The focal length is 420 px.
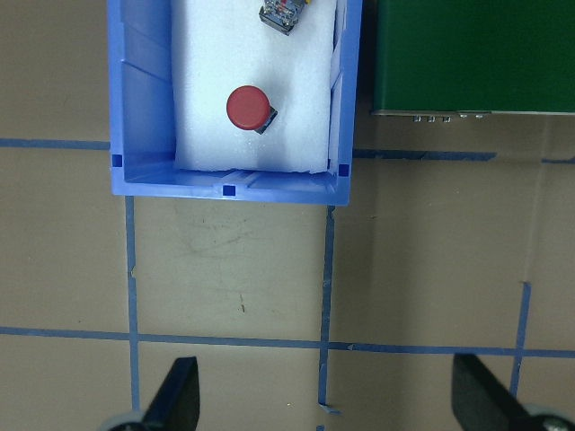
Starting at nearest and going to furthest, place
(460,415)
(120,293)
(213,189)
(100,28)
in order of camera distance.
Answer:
(460,415)
(213,189)
(100,28)
(120,293)

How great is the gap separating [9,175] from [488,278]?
58.4 cm

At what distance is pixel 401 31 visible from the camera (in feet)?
1.268

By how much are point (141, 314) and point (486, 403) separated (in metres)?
0.471

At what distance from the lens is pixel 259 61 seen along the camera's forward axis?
431 mm

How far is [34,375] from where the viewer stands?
538mm

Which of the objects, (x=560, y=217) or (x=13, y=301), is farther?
(x=13, y=301)

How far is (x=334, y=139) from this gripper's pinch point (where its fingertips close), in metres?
0.250

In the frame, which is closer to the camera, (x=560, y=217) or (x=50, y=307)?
(x=560, y=217)

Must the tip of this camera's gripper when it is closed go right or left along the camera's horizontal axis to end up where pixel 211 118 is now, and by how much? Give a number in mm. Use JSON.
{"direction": "left", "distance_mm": 96}

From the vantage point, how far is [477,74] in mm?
391

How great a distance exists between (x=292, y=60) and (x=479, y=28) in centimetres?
17.9

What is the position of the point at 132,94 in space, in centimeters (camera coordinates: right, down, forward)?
(-13.5, -10.5, 35.6)

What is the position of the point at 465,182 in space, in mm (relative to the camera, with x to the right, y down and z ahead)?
(203, -40, 480)

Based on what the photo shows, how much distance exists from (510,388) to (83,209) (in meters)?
0.572

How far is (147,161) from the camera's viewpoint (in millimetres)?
396

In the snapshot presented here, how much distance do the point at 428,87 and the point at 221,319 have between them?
35.2 centimetres

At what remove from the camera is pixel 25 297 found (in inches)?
20.45

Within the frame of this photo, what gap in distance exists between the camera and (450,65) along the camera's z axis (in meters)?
0.390

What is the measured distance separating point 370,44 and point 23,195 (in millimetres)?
439

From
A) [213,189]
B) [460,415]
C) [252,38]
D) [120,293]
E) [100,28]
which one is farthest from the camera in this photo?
[120,293]

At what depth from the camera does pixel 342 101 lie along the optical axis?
33.4 centimetres

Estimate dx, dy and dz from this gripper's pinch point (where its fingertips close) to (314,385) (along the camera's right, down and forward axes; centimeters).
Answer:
(1.8, 15.6, 36.8)

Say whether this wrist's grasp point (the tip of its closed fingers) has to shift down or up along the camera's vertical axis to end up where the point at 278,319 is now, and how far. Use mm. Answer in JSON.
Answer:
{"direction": "down", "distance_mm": 69}

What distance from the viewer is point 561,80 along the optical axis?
15.40 inches

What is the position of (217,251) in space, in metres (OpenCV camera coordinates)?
(-0.087, 0.042, 0.502)
